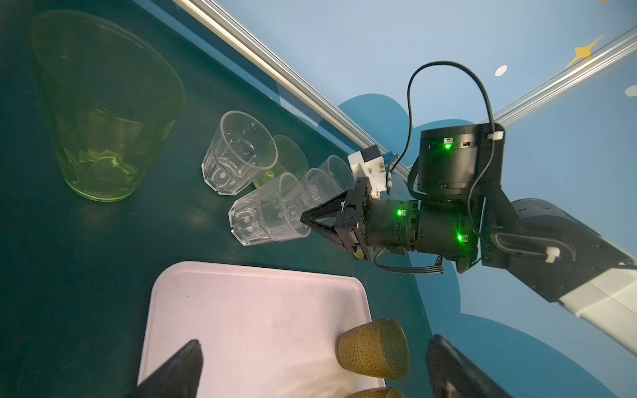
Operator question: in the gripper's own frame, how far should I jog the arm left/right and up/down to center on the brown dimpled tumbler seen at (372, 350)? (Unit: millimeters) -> 82 right; 218 down
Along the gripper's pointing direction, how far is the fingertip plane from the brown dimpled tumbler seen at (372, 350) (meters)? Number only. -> 0.137
